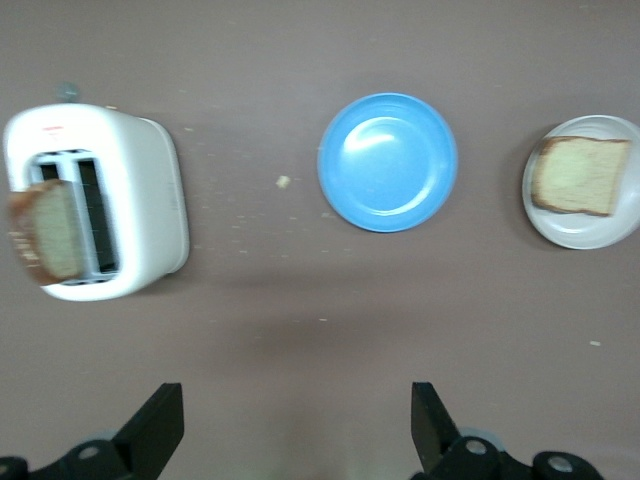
What's the camera depth reading for the surface at [230, 376]?
approx. 63.7 centimeters
Distance from the surface at [75, 195] to the surface at [551, 371]?
approx. 74.6 centimeters
What's the as-the-crow-flies distance from the surface at [76, 110] to the surface at [184, 332]?
approx. 35.7 centimeters
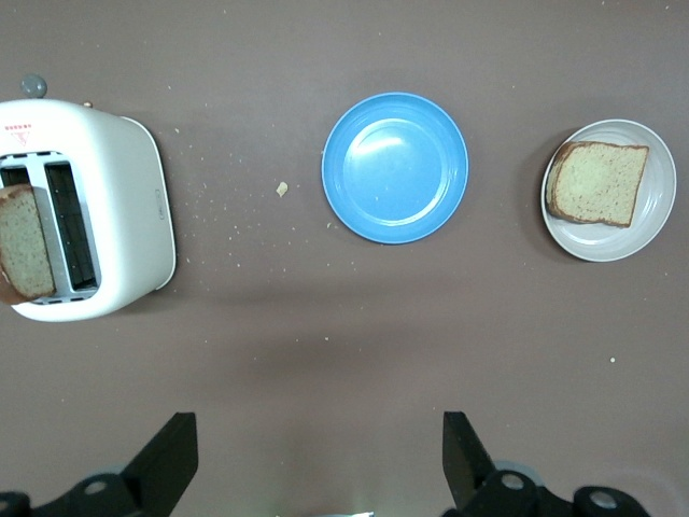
What's the camera depth reading for the surface at [418, 113]?
approx. 55.9 centimeters
Distance from the surface at [151, 419] to the surface at [68, 387]?
approx. 12.8 centimeters
What's the as-the-crow-flies distance from the surface at [366, 445] to the surface at [418, 113]?
approx. 50.2 centimeters
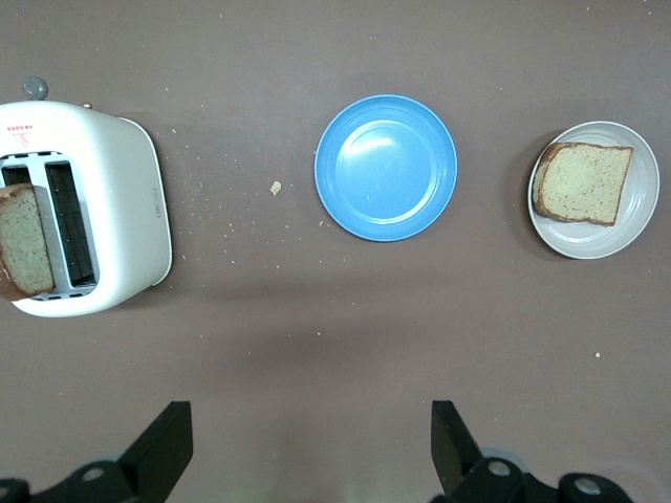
What's the camera depth reading for the surface at [114, 415]?
approx. 62.2 centimeters
Distance from the surface at [488, 344] to the surface at [222, 276]?
approx. 42.3 centimeters
What's the as-the-crow-flies distance from the surface at [114, 415] to the surface at [631, 309]?
approx. 83.2 centimeters
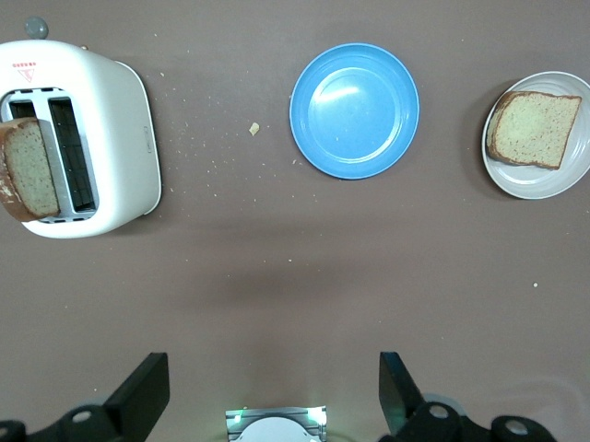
What's the camera depth reading for the surface at [553, 277]?
approx. 65.1 centimeters
Distance from the surface at [553, 277] to the surface at [475, 319]?
approx. 16.0 centimeters
What's the as-the-crow-flies distance from the surface at [408, 410] to the surface at [440, 150]?
approx. 54.5 centimeters
